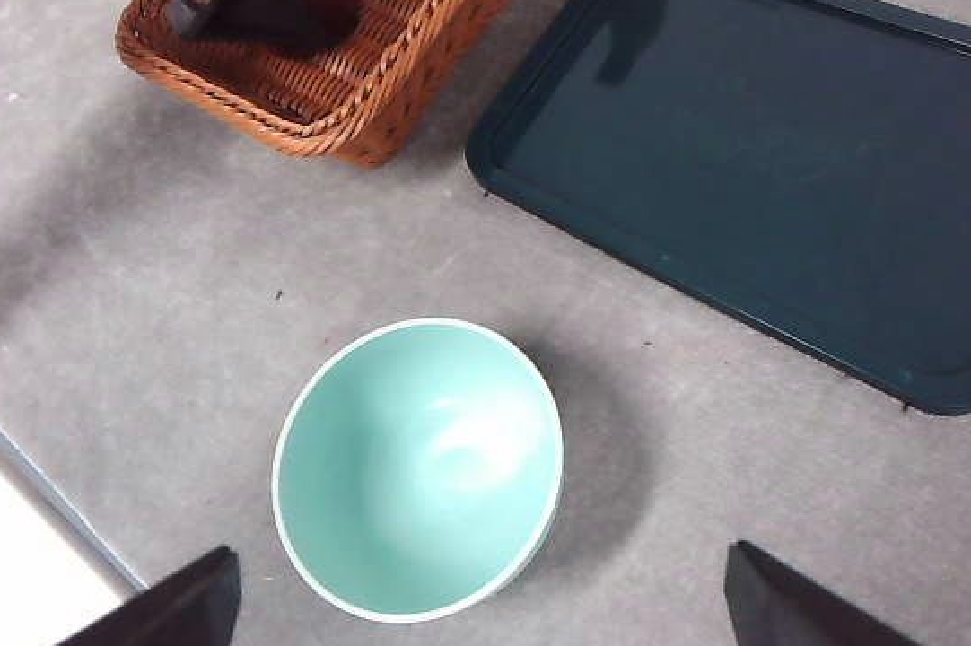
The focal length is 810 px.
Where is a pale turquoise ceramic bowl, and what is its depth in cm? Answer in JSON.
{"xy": [417, 467], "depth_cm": 36.6}
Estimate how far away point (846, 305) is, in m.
0.332
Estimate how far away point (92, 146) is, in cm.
52.1
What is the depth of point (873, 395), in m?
0.320
